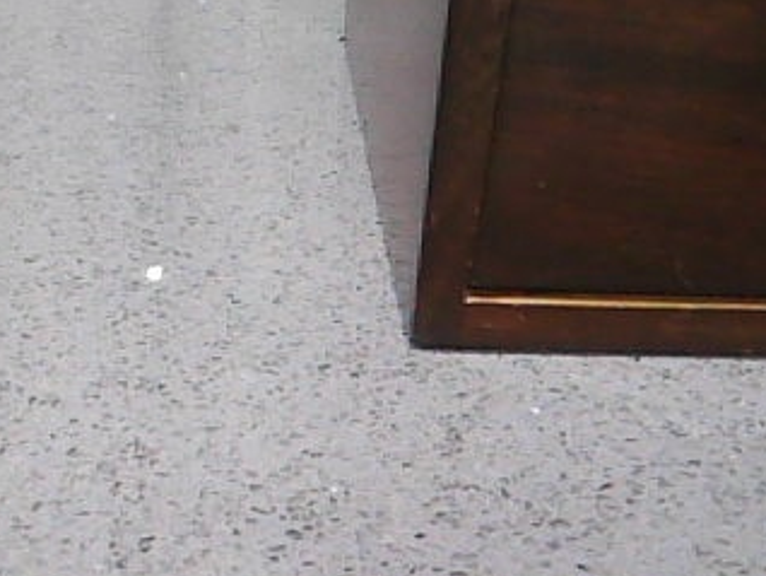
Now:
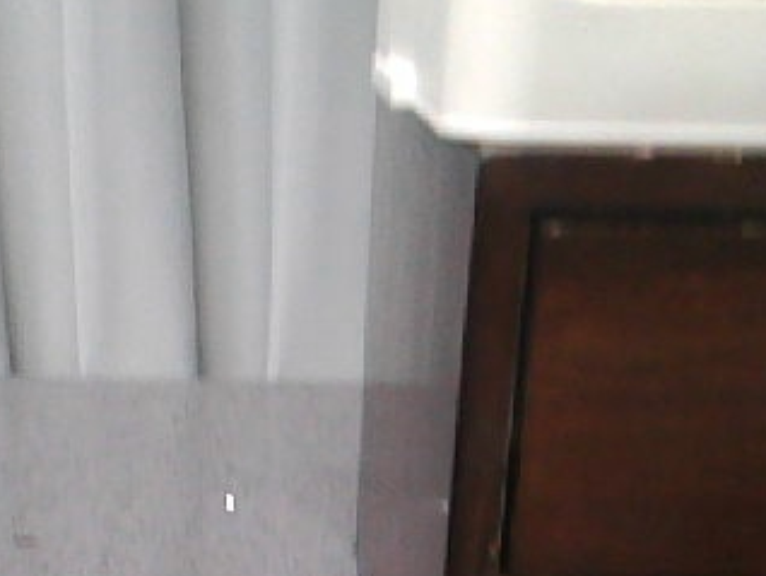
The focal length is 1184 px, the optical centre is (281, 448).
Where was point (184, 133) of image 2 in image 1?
out of view
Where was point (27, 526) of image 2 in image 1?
out of view
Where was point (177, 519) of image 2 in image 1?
[141, 11]
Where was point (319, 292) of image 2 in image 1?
out of view
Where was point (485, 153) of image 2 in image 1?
out of view
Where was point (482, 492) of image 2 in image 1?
out of view
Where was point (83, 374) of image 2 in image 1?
out of view
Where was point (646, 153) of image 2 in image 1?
out of view
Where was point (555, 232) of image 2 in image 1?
out of view
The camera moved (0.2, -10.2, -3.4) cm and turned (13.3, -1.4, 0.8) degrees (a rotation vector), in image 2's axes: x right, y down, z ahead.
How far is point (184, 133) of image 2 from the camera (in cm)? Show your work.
In image 1: out of view, so can't triangulate
Depth by eye: about 73.3 cm
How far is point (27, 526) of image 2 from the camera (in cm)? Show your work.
In image 1: out of view, so can't triangulate
Depth by eye: about 58.5 cm
